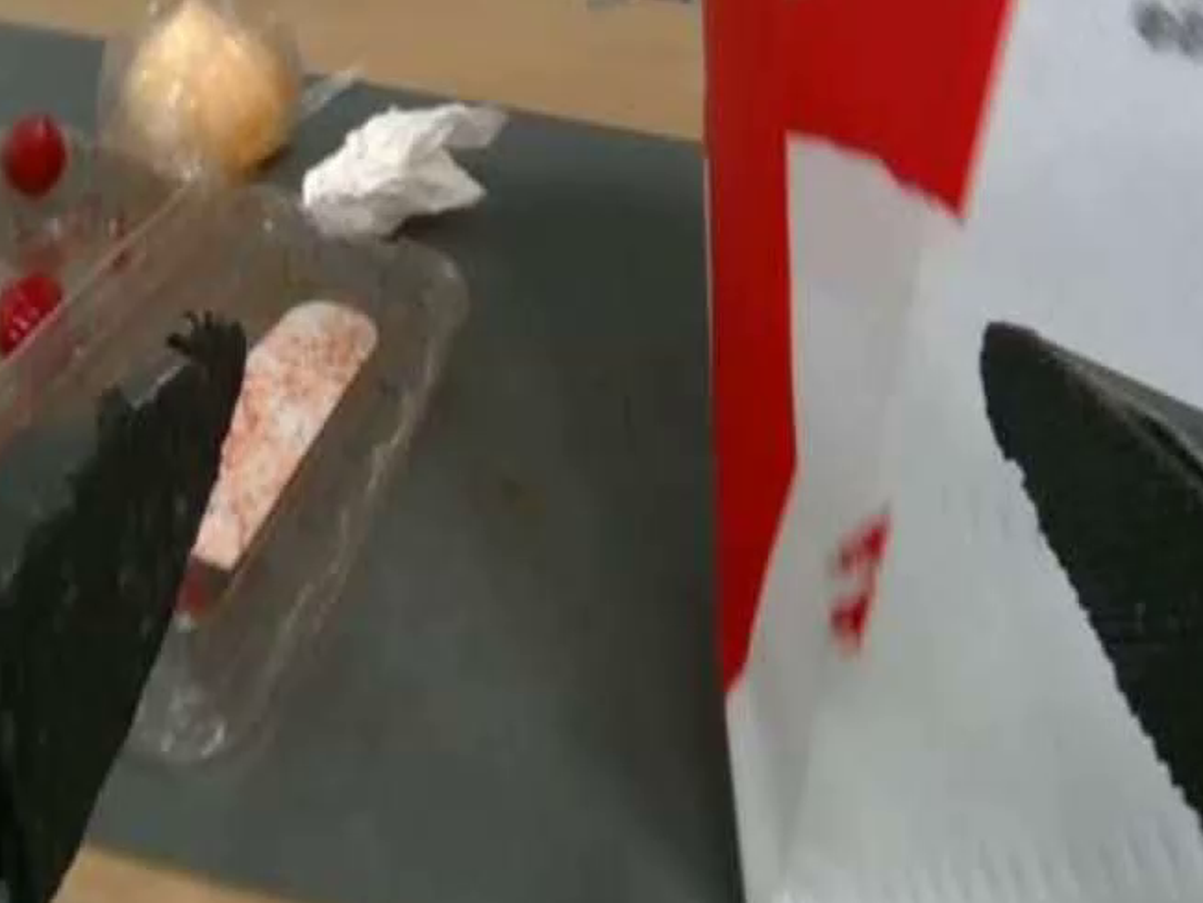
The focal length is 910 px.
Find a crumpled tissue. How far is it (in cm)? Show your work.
Position in the image: (398, 169)
Opposite edges: (301, 204), (494, 134)
Size in the image = √((494 - 301)² + (204 - 134)²) = 205 px
True size ≈ 9.9 cm
Distance = focal length · true size / size in the image = 910 · 9.9 / 205 = 43.9 cm
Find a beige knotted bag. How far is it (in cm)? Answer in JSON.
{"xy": [200, 84], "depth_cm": 42.2}
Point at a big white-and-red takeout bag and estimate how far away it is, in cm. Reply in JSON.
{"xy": [1100, 241], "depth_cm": 14.4}
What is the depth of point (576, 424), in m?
0.330
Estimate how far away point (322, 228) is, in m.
0.395
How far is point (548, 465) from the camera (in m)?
0.313
